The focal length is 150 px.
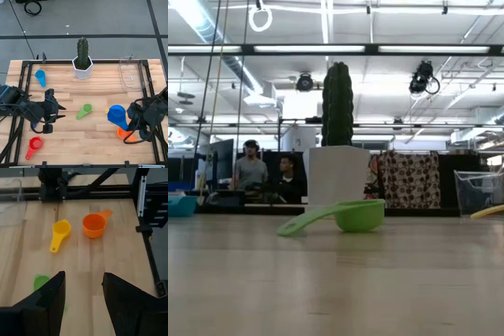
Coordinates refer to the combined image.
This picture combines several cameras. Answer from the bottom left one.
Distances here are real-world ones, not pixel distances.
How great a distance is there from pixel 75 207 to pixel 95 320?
1.546 ft

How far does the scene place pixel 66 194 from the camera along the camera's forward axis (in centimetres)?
68.5

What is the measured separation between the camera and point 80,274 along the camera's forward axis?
50.5 centimetres

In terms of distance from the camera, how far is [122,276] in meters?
0.51

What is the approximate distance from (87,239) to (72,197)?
0.796 ft

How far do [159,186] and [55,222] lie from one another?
1.667 feet

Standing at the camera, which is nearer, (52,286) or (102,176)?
(52,286)

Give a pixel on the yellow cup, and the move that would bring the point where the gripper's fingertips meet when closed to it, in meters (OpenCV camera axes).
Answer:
(60, 231), offset (-0.093, -0.099, 0.463)

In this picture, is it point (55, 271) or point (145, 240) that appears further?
point (145, 240)

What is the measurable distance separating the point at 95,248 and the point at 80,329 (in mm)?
272

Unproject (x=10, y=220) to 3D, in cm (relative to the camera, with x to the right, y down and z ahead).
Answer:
(-30.0, -13.0, 59.6)

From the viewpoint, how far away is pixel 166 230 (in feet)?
5.78

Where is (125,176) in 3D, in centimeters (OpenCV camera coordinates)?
(20.8, -38.4, 78.8)

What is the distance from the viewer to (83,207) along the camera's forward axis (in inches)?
26.58

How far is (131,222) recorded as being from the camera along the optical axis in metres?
0.63

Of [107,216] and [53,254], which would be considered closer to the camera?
[53,254]

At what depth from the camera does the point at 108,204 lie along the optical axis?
0.69m

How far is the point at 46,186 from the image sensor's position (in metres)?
0.66
